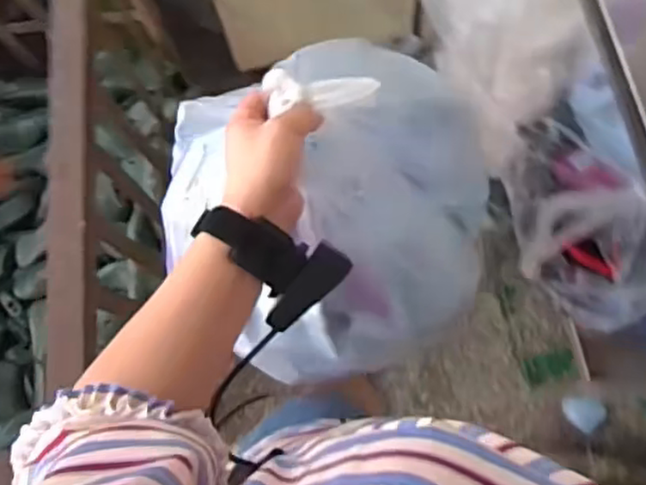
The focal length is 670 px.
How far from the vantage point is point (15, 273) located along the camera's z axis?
1.150 metres

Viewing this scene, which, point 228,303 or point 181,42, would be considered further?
point 181,42

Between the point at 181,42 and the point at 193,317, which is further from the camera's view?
the point at 181,42

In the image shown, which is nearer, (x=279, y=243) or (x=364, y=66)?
(x=279, y=243)

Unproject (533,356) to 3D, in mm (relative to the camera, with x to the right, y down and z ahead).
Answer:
(445, 241, 1417)

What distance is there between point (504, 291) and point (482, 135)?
41.6 centimetres

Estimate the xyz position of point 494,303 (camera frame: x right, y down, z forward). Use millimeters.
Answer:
(366, 129, 1429)

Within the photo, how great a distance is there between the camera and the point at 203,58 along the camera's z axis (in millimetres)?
1506

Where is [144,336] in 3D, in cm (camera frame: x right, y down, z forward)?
(-11.1, 5.9, 41.6)

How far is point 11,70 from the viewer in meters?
1.325

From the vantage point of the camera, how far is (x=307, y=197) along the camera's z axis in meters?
0.531

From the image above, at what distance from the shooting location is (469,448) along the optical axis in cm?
30.6

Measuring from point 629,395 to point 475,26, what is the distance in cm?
85.6

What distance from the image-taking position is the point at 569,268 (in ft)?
3.146

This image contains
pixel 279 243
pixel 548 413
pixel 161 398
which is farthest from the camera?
pixel 548 413

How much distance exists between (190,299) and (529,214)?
0.645m

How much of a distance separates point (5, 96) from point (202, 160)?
34.35 inches

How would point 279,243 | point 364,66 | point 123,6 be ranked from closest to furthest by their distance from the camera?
point 279,243
point 364,66
point 123,6

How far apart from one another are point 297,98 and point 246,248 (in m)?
0.125

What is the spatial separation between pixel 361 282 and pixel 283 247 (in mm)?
135

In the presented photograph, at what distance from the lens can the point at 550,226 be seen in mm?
907

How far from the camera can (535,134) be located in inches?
37.94

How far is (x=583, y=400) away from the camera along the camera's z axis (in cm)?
137.0
